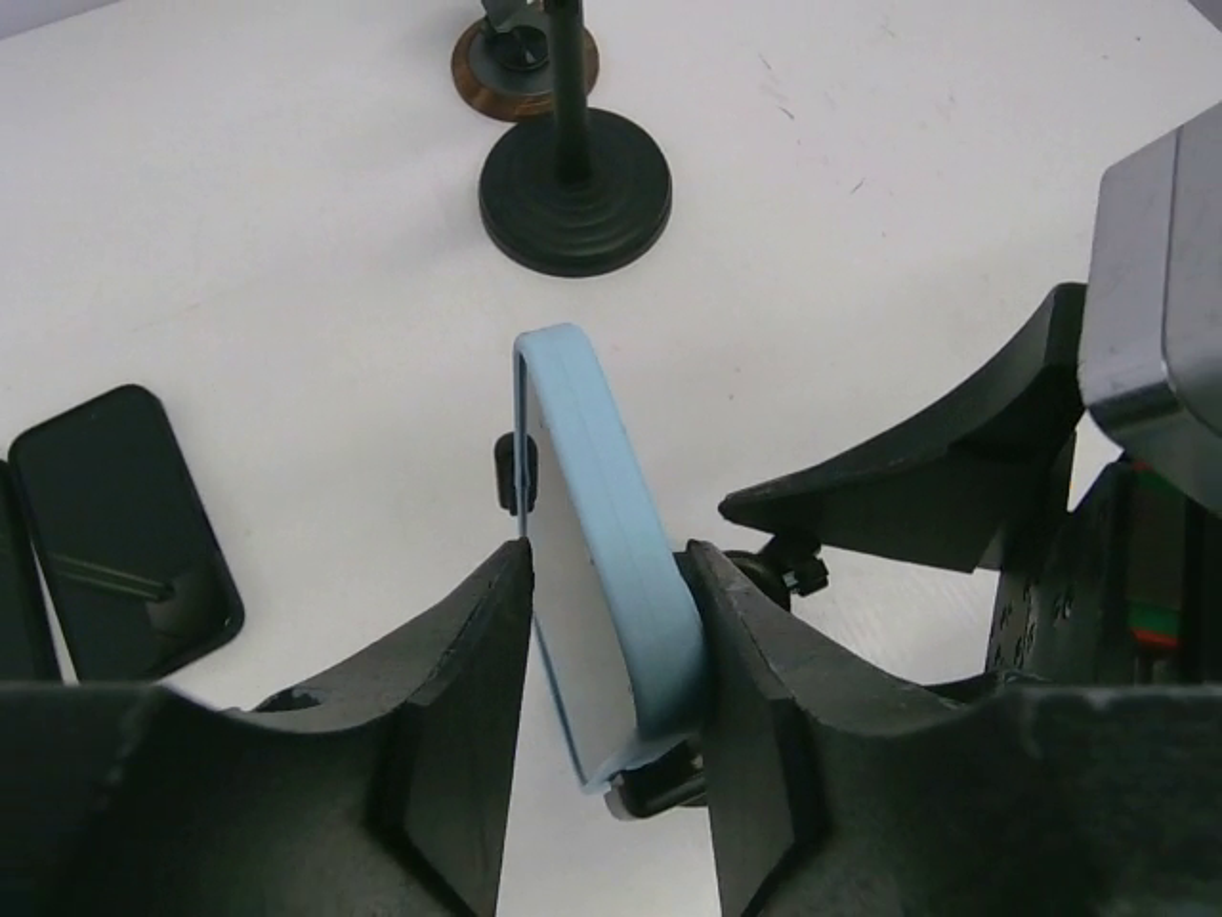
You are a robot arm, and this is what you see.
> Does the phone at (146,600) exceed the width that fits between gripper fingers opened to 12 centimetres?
No
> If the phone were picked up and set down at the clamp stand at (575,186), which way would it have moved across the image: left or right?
Right
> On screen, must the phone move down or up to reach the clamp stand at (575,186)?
Up
